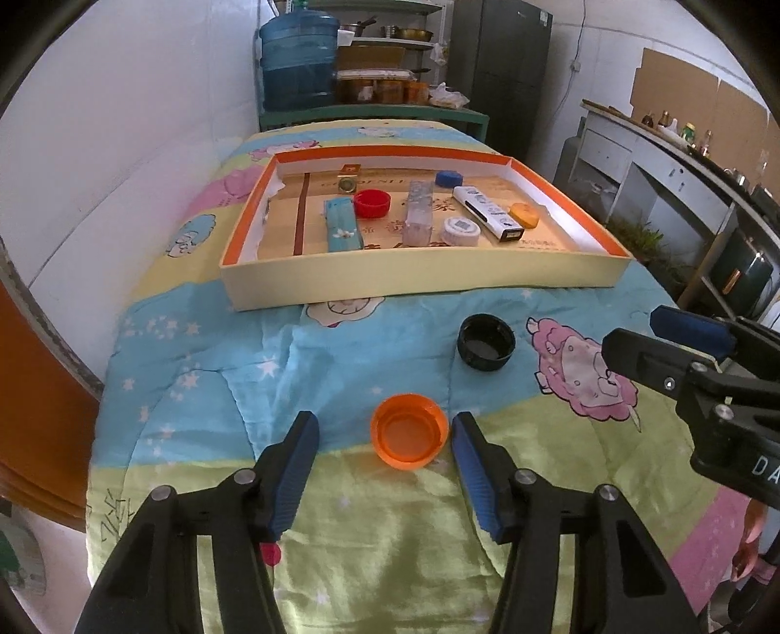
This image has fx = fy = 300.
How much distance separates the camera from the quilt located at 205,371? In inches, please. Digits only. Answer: 5.3
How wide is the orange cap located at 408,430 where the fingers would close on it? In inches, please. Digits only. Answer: 1.2
